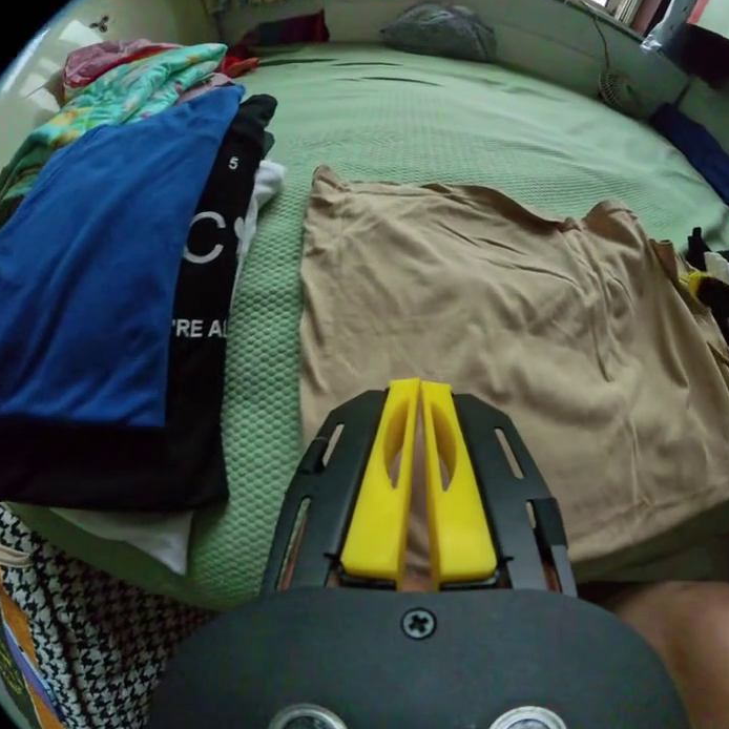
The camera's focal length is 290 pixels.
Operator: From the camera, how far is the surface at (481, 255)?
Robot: 25.8 centimetres
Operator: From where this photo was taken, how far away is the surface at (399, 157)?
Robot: 32.7 centimetres
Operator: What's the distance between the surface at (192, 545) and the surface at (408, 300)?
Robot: 26.3 centimetres
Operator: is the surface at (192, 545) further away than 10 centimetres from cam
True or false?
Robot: true
